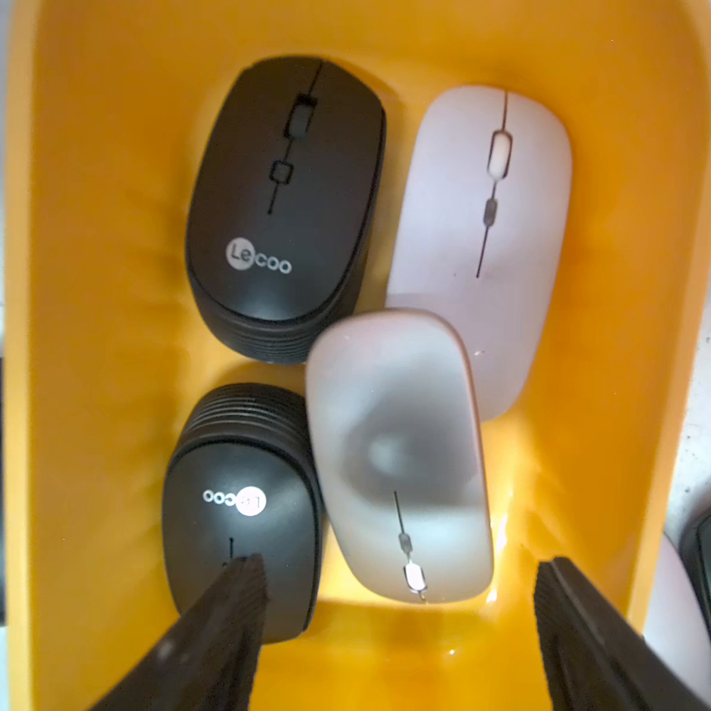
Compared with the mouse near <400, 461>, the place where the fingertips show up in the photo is lower.
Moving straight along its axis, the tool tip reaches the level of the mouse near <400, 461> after 4 cm.
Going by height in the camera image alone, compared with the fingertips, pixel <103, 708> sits lower.
